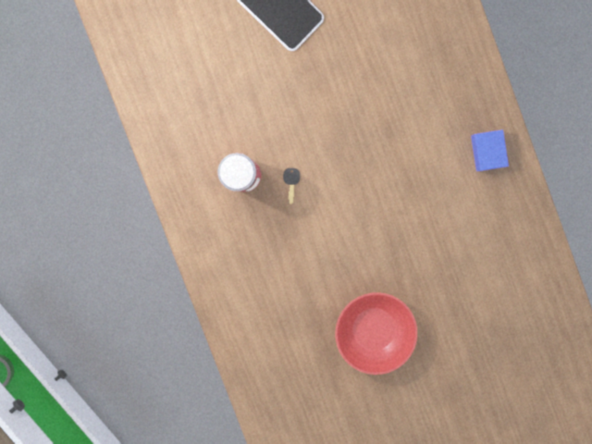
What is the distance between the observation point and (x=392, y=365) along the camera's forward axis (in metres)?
1.106

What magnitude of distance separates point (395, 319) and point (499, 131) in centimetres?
33.8

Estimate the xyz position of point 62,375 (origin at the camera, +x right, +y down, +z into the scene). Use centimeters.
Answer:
(-61.0, 40.1, 189.9)

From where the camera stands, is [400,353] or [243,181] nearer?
[243,181]

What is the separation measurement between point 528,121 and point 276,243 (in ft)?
3.591

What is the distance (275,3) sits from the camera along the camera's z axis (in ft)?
3.649

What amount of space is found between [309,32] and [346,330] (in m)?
0.472

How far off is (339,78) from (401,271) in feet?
1.059

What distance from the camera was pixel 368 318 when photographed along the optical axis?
1.132 m

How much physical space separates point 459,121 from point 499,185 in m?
0.121

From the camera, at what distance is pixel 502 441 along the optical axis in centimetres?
114.1

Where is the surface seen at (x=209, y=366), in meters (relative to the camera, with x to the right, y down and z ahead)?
(-0.237, 0.397, 1.969)

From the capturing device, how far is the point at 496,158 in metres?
1.097

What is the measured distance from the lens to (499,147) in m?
1.097

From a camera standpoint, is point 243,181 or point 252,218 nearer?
point 243,181

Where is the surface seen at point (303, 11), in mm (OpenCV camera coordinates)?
(12, -329, 1112)

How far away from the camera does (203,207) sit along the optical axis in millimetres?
1133

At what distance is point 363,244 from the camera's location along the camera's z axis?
1.132 m

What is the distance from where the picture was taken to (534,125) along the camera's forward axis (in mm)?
1938

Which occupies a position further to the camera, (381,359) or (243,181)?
(381,359)

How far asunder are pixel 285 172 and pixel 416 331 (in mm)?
323
